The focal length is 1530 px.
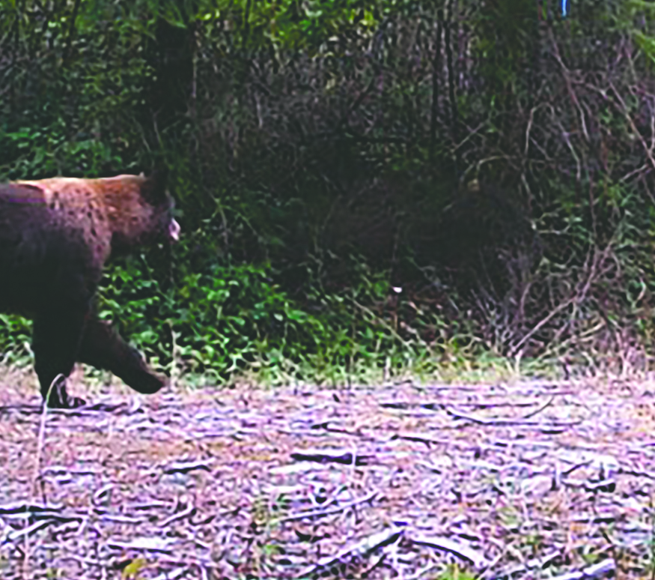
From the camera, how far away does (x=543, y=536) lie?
169 inches

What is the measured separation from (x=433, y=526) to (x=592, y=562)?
1.77ft

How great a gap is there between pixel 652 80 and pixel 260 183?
3518mm

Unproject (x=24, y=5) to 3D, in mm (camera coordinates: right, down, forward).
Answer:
(-2581, -2418, 12951)

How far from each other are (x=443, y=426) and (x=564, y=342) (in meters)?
5.71

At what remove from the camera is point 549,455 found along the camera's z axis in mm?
5399

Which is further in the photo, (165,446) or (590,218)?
(590,218)

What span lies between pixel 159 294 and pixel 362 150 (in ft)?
9.23

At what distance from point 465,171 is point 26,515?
9.10 metres

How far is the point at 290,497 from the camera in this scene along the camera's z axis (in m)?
4.74

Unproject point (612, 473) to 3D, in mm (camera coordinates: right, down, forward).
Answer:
(942, 603, 5064)

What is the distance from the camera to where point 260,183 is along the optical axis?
13301 mm

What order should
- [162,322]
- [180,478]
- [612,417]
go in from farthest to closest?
1. [162,322]
2. [612,417]
3. [180,478]

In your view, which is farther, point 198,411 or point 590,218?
point 590,218

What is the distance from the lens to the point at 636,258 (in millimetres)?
12619

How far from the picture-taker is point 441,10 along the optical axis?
12839 mm

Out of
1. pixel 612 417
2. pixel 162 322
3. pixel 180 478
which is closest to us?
pixel 180 478

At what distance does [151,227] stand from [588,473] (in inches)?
150

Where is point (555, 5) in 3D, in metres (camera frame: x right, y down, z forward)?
(1.85, -2.31, 12.23)

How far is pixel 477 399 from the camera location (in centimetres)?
726

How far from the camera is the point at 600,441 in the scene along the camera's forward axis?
5725 mm

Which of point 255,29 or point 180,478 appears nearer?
point 180,478

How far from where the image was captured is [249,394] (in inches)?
308
